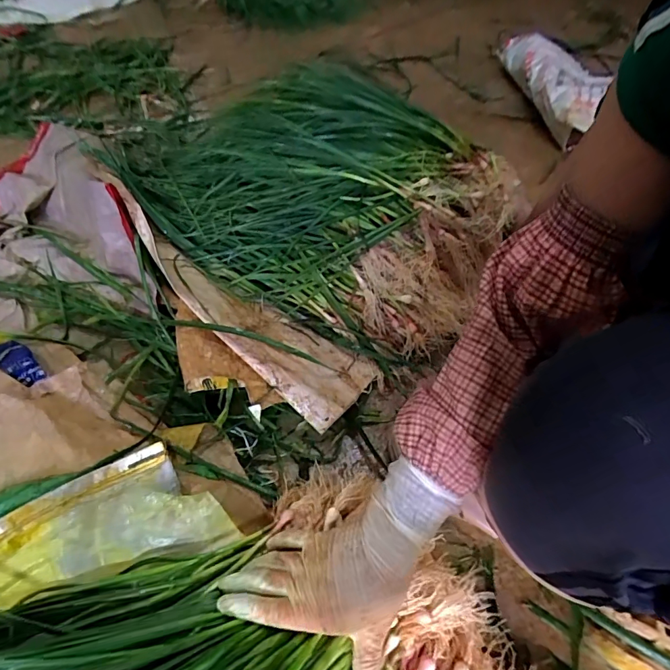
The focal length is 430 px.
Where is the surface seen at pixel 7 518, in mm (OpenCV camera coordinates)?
(-309, 173, 404)

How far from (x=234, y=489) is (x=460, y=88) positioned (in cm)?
162.1

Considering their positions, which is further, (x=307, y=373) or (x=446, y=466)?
(x=307, y=373)

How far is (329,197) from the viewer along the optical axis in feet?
2.308

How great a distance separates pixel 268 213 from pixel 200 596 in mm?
536

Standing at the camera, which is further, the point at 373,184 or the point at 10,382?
the point at 373,184

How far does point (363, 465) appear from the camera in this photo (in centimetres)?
58.9

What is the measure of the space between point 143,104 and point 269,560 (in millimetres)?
1151

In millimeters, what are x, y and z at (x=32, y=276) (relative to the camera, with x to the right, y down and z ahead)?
(-499, -96, 706)

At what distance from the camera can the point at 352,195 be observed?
2.340 feet

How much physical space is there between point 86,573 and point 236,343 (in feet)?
0.993

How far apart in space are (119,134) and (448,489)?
1081 millimetres

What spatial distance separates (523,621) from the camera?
1.636 feet

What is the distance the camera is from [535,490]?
19.6 centimetres

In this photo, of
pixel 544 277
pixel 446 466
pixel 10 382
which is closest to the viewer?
pixel 544 277

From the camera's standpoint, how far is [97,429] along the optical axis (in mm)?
505

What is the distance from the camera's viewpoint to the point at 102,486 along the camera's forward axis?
445mm

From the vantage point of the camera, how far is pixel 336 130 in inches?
29.70

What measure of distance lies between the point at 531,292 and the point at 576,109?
3.928 feet

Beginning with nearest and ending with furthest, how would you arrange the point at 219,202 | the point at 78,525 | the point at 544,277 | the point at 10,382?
1. the point at 544,277
2. the point at 78,525
3. the point at 10,382
4. the point at 219,202

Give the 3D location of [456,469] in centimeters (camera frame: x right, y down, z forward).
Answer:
(9.4, 10.4, 33.3)

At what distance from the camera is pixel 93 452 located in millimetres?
479
